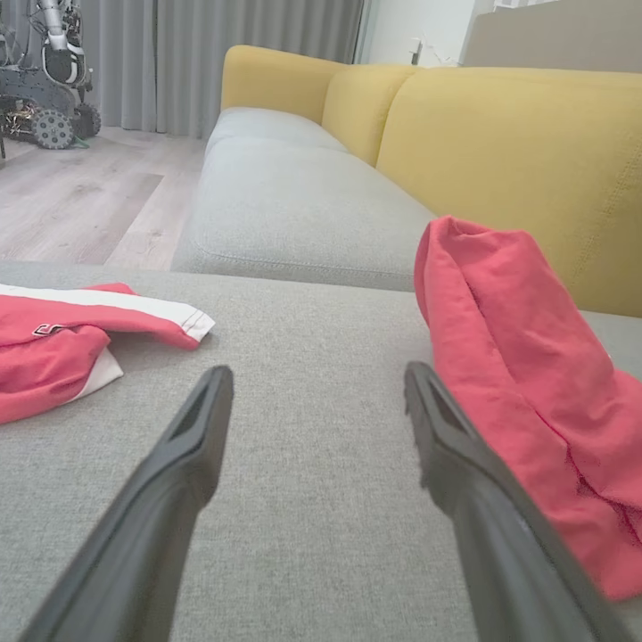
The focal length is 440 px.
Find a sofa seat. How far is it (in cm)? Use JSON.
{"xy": [305, 217], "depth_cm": 73.9}
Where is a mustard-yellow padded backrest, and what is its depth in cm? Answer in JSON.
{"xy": [606, 161], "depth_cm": 63.0}
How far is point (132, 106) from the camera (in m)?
3.185
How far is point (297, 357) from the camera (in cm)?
34.4
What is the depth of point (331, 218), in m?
0.756
